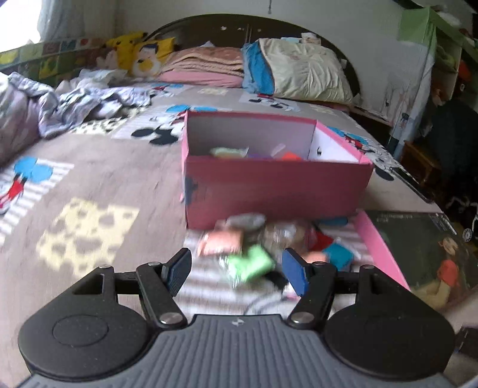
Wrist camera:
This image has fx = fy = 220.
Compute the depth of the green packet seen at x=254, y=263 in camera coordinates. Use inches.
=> 10 inches, roughly.
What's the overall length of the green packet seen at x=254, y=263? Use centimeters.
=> Around 5 centimeters long.
